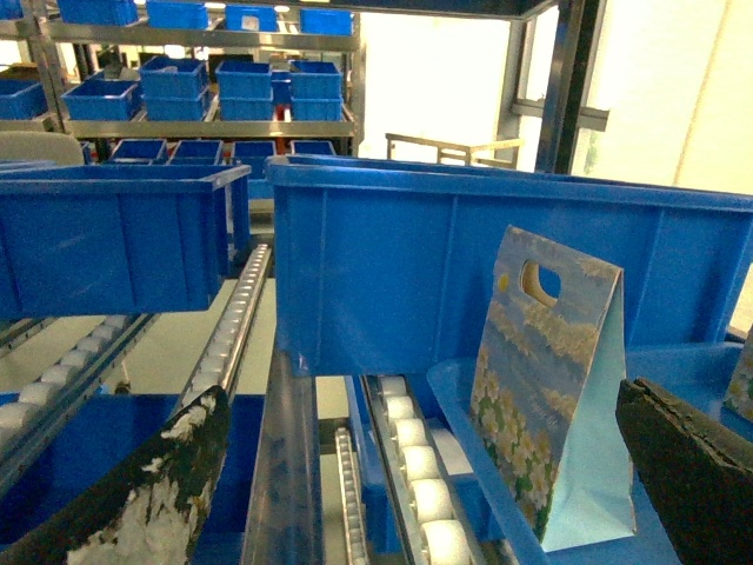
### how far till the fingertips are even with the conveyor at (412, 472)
about 14.1 centimetres

